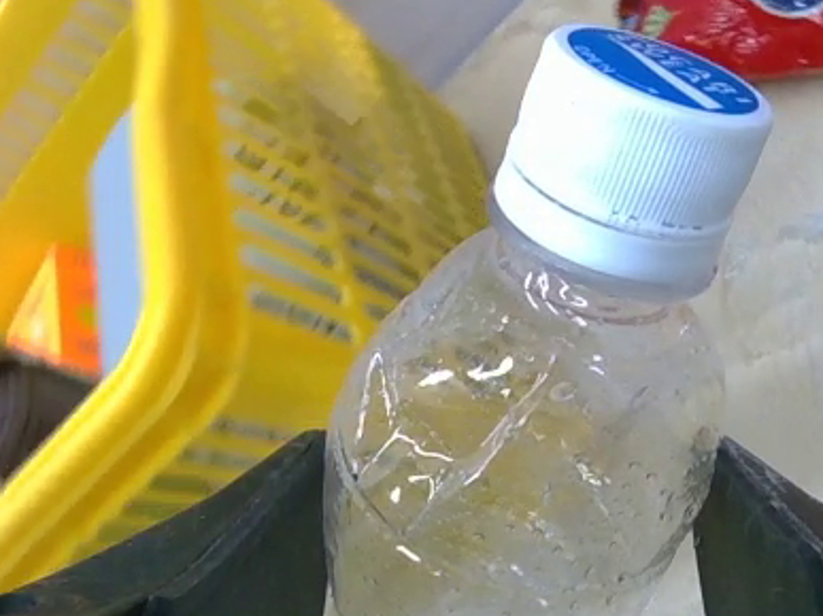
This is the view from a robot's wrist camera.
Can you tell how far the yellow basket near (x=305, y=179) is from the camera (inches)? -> 11.1 in
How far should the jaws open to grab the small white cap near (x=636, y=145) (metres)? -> 0.029 m
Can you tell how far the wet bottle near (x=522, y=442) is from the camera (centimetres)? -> 11.4 cm
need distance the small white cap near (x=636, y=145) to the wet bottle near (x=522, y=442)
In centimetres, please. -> 4.2 cm
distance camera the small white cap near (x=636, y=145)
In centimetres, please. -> 9.6 cm
